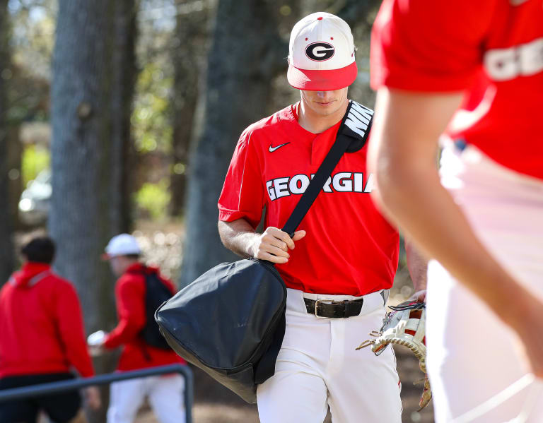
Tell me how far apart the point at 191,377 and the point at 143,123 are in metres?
30.0

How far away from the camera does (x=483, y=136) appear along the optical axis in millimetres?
2854

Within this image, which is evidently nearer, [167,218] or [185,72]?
[185,72]

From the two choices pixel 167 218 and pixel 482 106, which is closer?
pixel 482 106

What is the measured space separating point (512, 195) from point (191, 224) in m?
19.6

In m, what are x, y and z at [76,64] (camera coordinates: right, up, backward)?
(-2.16, 1.63, -17.19)

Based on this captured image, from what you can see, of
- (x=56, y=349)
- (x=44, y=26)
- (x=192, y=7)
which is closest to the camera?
(x=56, y=349)

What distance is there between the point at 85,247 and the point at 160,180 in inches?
1471

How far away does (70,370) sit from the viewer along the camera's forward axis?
42.8 feet

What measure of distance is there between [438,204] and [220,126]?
19.3m

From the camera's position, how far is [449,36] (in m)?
2.51

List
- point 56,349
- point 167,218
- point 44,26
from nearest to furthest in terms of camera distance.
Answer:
point 56,349, point 44,26, point 167,218

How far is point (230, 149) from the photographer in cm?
2209

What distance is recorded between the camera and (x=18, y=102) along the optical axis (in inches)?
1220

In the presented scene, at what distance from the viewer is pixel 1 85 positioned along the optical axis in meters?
24.4

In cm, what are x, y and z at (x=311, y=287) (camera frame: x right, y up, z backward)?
(16, -31, -637)

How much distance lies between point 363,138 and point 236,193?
0.65m

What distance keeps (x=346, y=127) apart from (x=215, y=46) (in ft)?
50.4

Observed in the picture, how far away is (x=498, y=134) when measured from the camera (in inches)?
111

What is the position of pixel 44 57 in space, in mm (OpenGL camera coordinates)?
(-4900, 3322, -33406)

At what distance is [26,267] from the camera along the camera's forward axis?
12820mm

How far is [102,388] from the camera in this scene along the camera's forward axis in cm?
1842

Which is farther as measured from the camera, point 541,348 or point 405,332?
point 405,332
